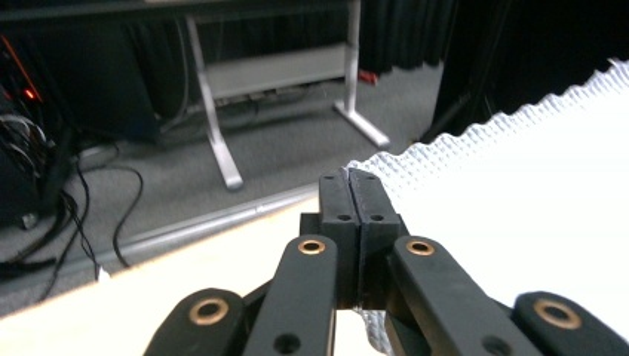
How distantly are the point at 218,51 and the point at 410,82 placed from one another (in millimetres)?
1243

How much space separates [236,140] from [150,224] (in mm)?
594

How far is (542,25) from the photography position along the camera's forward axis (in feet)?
3.783

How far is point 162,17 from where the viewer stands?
72.8 centimetres

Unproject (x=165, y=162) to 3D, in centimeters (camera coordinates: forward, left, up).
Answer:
(147.8, 68.2, 6.9)

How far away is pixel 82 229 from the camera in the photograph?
116.8 cm

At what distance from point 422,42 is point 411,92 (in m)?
0.474

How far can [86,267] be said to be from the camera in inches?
41.25

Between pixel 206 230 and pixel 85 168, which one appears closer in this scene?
pixel 206 230

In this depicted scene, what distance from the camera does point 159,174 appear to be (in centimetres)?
141.0

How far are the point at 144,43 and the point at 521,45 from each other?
5.343 feet

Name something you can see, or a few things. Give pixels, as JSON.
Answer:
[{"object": "cloth", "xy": [534, 215]}]

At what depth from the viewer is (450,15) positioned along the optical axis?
7.129 ft

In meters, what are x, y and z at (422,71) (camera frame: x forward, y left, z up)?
(2.264, -0.769, 0.747)

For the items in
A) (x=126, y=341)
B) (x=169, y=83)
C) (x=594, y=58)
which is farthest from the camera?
(x=169, y=83)

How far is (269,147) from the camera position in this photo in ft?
5.113

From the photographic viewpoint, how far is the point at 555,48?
1.129 meters
